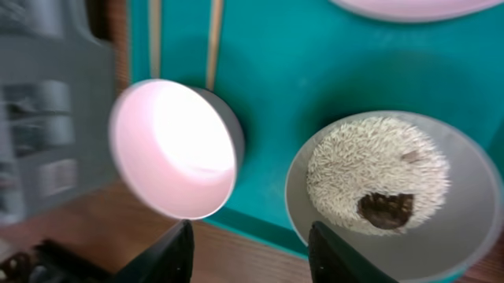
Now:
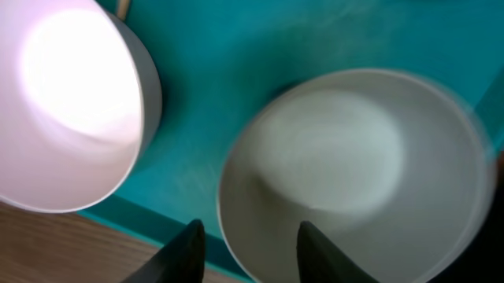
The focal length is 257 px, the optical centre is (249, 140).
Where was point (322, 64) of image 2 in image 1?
[356, 93]
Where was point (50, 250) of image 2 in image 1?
hidden
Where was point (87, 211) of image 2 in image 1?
[207, 218]
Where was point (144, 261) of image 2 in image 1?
[248, 253]
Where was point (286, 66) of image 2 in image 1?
[328, 99]
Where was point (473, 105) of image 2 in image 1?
out of view
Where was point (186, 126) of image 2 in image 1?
[263, 153]
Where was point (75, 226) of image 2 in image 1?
[200, 229]
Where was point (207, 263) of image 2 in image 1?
[293, 252]
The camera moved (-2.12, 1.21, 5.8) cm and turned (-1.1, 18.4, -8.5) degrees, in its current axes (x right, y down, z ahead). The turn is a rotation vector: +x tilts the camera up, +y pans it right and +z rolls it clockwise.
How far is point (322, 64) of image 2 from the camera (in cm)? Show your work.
Match in image 1: (356, 93)
Lens distortion: small
With the camera's turn undone = (356, 93) rotated by (1.1, -18.4, 8.5) degrees = (274, 101)
Parallax in x = 274 − 322 = -48 px
Pixels from centre = 274 − 249 = 25 px
Depth = (focal length × move right − pixels from centre × move ahead) ÷ parallax = (257 × (-2.12) − 25 × 5.8) ÷ (-48) = (-544.84 − 145) ÷ (-48) = -689.84 ÷ (-48) = 14.4 cm
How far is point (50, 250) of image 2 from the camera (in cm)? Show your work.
Match in image 1: hidden, so can't triangulate
Estimated depth ≈ 21.0 cm
